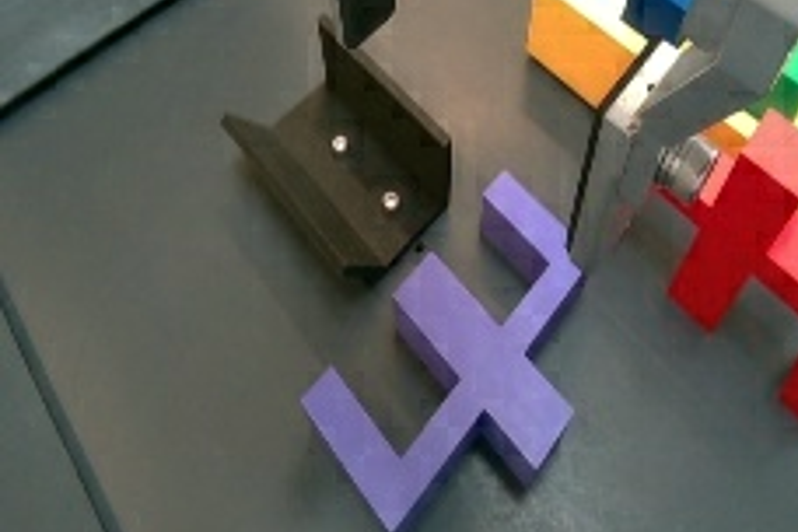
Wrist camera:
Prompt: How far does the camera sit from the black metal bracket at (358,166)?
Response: Its depth is about 36.4 cm.

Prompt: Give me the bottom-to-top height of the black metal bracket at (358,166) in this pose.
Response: Its top is 4.6 cm up.

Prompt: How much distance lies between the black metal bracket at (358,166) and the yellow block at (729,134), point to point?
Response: I'd say 23.0 cm.

